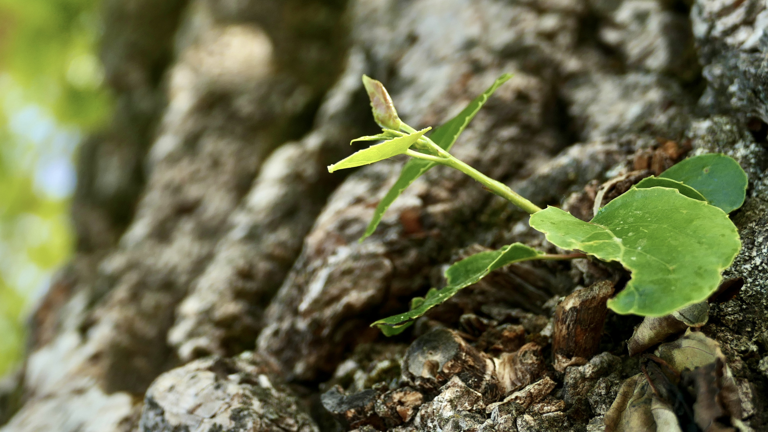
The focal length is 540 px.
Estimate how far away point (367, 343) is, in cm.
19.0
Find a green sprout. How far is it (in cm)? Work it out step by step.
Position in the image: (620, 231)
Edges: (328, 169), (739, 249)
Size in pixels = sqrt((739 - 328)^2 + (249 - 169)^2) = 419 px
True size: about 9.4 cm
Depth = focal length * true size / size in pixels = 540 * 9.4 / 419 = 12.1 cm
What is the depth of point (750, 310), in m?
0.126
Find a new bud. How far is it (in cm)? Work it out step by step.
Position in the image: (382, 105)
Edges: (366, 75), (395, 130)
Size in pixels = sqrt((395 - 366)^2 + (130 - 75)^2) = 62 px
True size: about 1.6 cm
Depth = focal length * true size / size in pixels = 540 * 1.6 / 62 = 13.9 cm
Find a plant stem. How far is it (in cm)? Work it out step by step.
Position in the image: (472, 174)
Edges: (400, 127), (540, 211)
Size in pixels = sqrt((540 - 400)^2 + (211 - 127)^2) = 163 px
True size: about 4.3 cm
Depth = focal length * true size / size in pixels = 540 * 4.3 / 163 = 14.2 cm
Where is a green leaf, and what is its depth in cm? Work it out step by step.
Position in the image: (652, 247)
Edges: (529, 222), (732, 261)
Size in pixels = sqrt((732 - 529)^2 + (261 - 222)^2) = 207 px
True size: about 4.2 cm
Depth = focal length * true size / size in pixels = 540 * 4.2 / 207 = 11.0 cm
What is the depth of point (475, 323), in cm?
16.4
